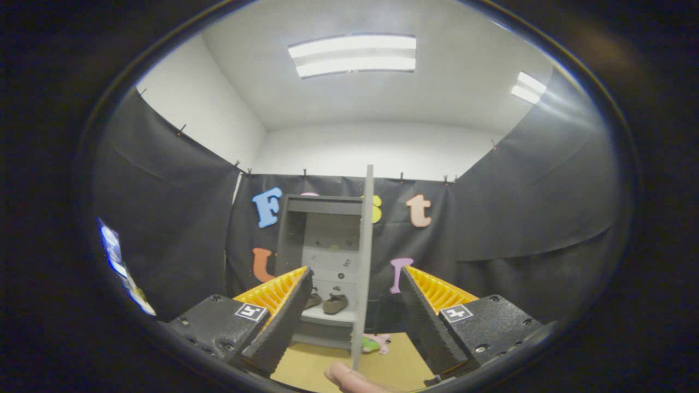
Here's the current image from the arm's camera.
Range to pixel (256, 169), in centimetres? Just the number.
193.1
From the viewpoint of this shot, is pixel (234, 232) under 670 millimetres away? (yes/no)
No.
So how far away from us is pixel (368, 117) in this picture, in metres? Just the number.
1.976
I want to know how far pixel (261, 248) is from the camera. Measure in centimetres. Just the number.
111.9
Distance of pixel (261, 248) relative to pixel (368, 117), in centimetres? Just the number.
198.7
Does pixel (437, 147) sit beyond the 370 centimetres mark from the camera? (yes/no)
No.
